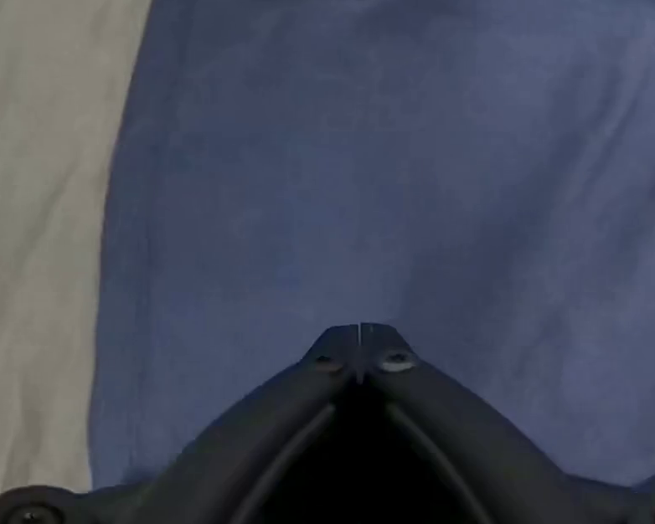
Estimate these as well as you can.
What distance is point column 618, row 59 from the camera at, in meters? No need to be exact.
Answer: Estimated at 0.19 meters.
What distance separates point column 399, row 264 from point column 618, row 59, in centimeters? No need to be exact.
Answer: That's roughly 15 centimeters.
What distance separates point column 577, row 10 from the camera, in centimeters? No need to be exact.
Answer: The camera is 19 centimeters from point column 577, row 10.
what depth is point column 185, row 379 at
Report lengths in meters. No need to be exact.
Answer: That's 0.15 meters.
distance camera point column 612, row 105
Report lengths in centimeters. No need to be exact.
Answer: Point column 612, row 105 sits about 18 centimeters away.
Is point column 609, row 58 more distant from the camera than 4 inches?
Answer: Yes
